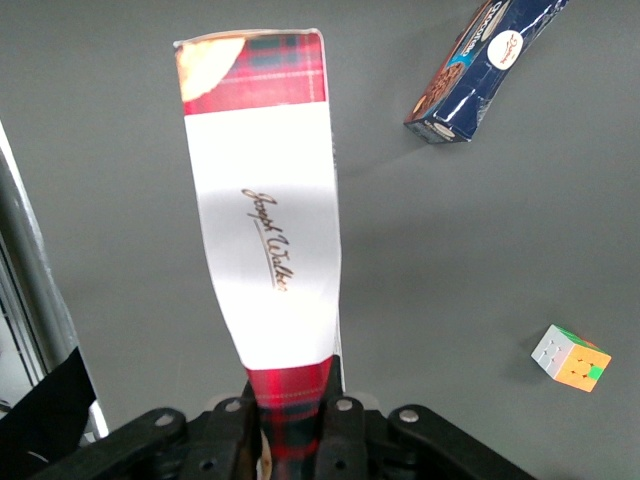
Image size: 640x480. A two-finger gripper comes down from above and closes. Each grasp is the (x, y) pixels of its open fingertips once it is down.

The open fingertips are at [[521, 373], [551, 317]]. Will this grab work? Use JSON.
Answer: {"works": false, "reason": "misses"}

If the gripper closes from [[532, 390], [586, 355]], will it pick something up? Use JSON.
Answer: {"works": false, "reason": "finger_hits_object"}

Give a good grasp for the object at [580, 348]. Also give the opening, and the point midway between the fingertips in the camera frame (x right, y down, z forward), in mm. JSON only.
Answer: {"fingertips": [[552, 381], [584, 330]], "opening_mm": 84, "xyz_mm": [335, 152, 526]}

